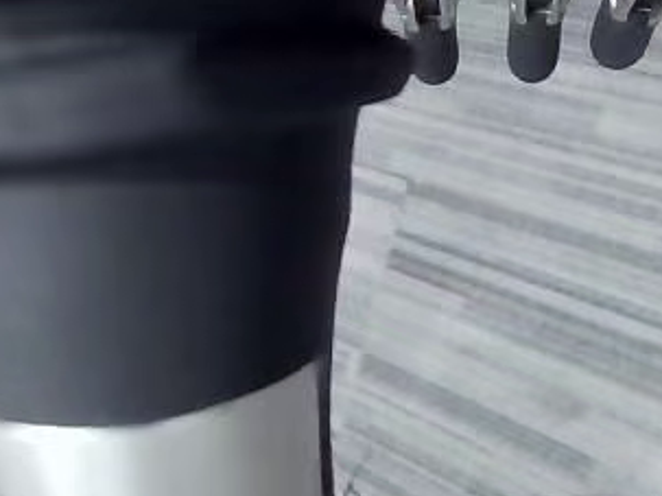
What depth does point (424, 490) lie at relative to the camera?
68.4cm

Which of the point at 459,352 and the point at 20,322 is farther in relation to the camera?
the point at 459,352

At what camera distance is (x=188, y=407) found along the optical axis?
0.060 meters

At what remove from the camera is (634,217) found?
0.553m

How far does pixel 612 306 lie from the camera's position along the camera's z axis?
22.26 inches

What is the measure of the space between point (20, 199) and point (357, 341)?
698 millimetres

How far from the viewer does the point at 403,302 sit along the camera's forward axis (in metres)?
0.705

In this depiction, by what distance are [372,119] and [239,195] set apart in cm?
69.3

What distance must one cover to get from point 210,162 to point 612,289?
0.575 m

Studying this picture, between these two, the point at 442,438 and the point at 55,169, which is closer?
the point at 55,169

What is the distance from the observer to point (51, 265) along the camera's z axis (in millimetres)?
57

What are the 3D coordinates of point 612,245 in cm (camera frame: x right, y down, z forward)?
(25.5, -0.1, 56.5)

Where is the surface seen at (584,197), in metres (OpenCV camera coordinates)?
(0.235, -0.046, 0.581)

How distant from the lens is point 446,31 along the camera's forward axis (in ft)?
0.571

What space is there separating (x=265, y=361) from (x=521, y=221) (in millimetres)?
592

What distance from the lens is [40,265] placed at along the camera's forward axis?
5.7cm

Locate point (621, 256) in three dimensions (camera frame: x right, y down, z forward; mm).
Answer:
(260, 9, 560)

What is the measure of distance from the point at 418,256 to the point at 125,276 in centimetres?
64.7

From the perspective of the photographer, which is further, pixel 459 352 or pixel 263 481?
pixel 459 352

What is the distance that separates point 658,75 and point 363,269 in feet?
1.205

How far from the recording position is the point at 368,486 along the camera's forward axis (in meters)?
0.728
